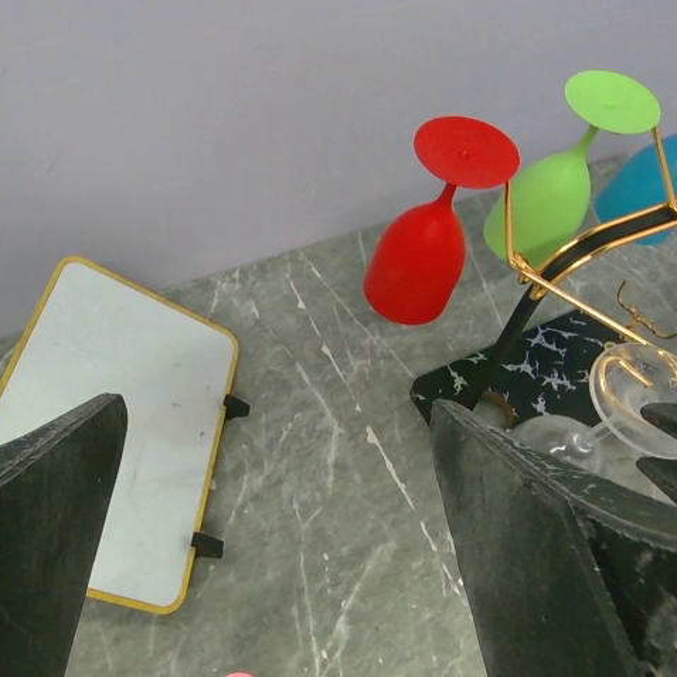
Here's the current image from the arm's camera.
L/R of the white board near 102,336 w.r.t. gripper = Left
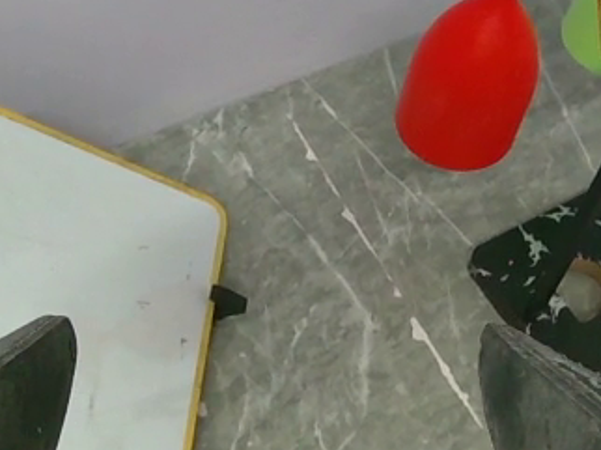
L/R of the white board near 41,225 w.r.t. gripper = Left
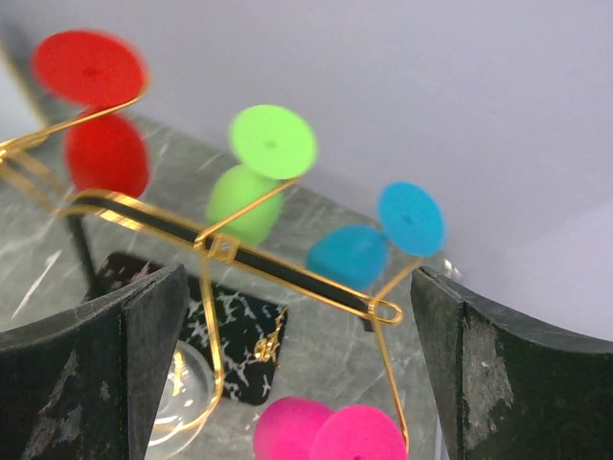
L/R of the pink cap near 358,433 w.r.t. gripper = Right
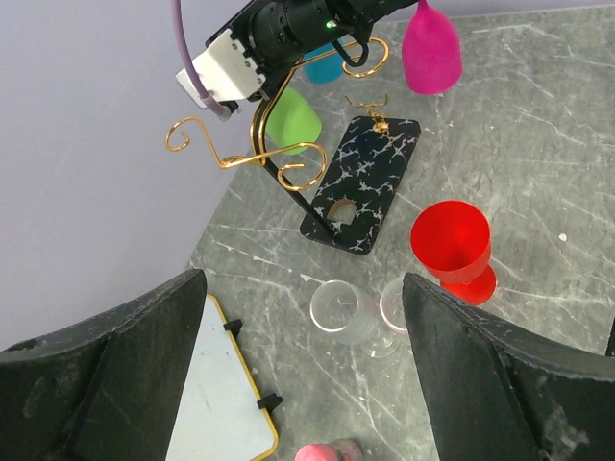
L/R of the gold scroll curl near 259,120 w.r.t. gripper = Left
